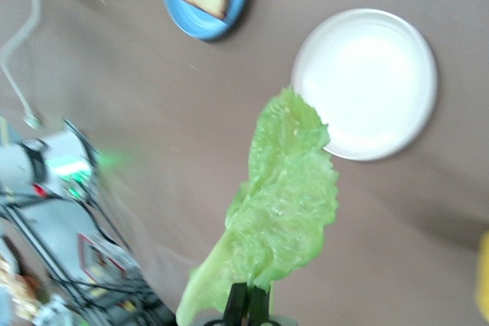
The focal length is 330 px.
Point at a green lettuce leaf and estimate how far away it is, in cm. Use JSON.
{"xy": [280, 211], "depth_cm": 14.7}
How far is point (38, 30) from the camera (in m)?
0.94
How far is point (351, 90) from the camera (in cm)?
47.1
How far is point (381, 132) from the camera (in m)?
0.46
